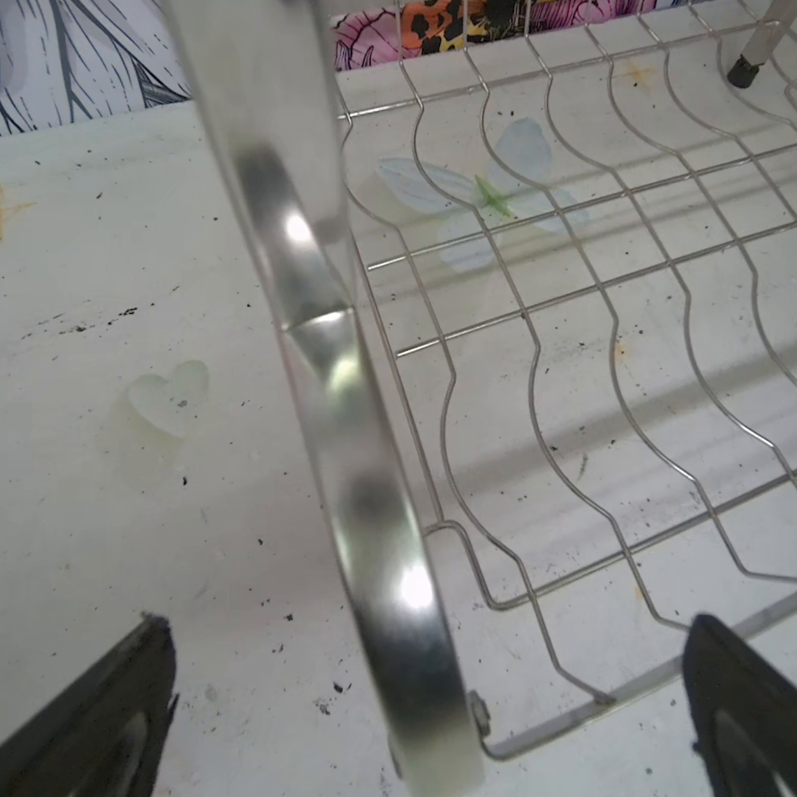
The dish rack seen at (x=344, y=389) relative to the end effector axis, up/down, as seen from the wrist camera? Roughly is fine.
51 mm up in the tool frame.
